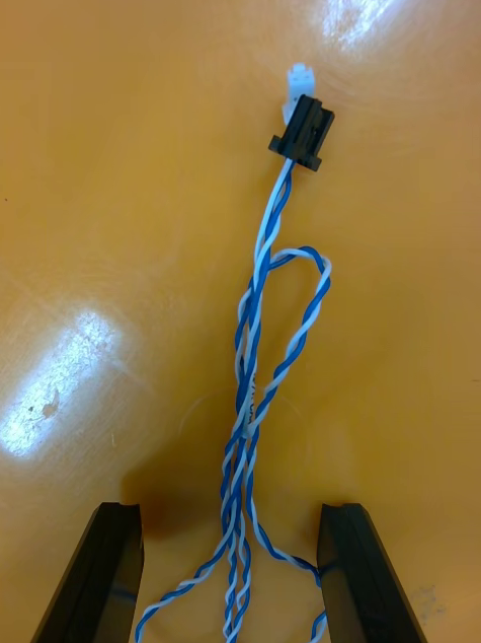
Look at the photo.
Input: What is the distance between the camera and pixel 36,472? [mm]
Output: 104
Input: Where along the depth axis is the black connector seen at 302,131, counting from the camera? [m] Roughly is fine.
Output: 0.07
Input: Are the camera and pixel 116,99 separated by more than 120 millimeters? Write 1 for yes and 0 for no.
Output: 0
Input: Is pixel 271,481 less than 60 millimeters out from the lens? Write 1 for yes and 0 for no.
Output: 0
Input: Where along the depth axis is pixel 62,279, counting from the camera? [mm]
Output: 90
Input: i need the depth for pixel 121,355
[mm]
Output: 94
